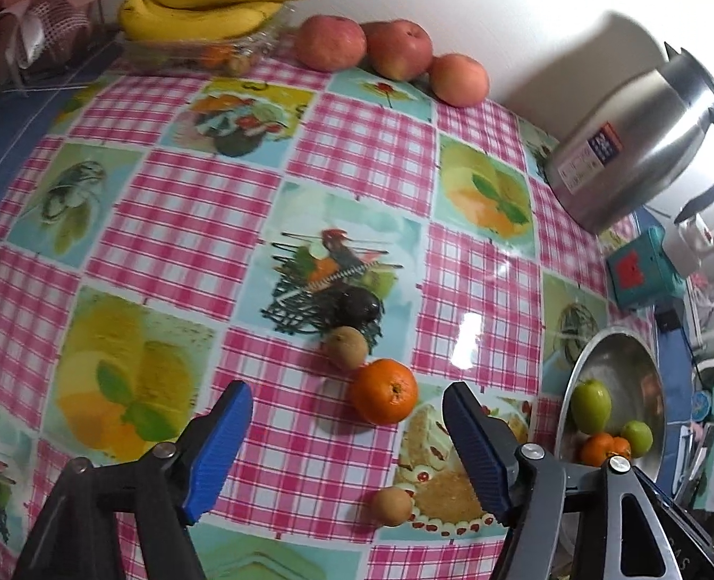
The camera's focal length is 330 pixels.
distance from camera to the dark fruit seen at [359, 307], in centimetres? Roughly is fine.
Approx. 20cm
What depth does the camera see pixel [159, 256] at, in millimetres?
Approx. 199mm
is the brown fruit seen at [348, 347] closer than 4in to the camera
No
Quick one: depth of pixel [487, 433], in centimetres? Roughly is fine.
Approx. 8cm
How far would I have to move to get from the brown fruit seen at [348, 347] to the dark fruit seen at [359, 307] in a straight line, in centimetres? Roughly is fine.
Approx. 3cm
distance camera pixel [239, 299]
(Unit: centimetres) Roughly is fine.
Approx. 20cm
